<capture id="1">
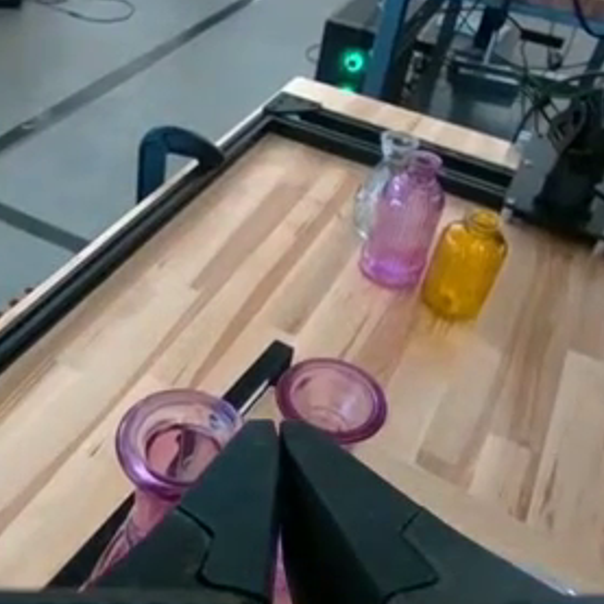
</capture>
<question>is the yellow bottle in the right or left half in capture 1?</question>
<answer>right</answer>
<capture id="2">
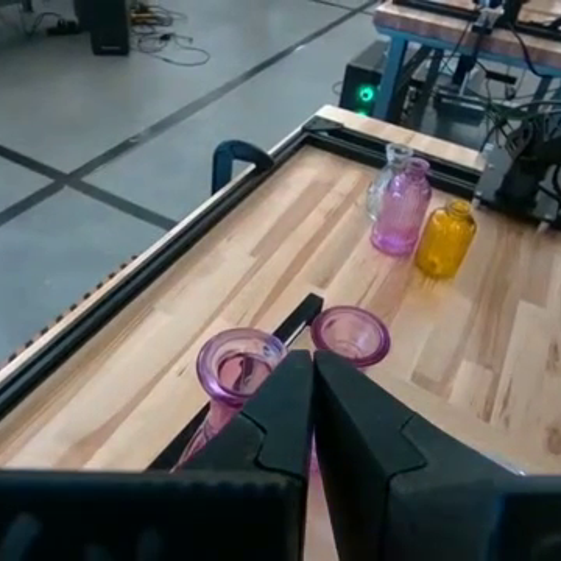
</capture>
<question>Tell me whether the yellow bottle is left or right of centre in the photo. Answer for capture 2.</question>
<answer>right</answer>
